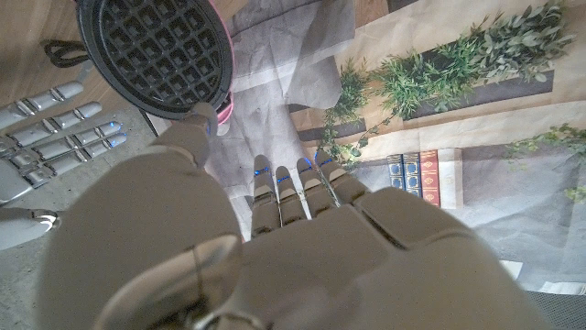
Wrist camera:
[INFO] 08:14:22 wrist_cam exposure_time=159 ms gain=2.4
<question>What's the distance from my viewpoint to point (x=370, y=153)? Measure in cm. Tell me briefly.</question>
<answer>The range from the camera to point (x=370, y=153) is 48.8 cm.</answer>
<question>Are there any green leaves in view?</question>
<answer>Yes, there are.</answer>
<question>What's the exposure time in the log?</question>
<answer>The exposure time is 159 ms.</answer>
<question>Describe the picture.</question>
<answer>A robot's jointed hand reaches over a wrinkled printed backdrop of shelves with plants and books, with a dark waffle maker and another robotic hand to the left.</answer>
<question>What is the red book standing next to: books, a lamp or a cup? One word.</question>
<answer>Books</answer>
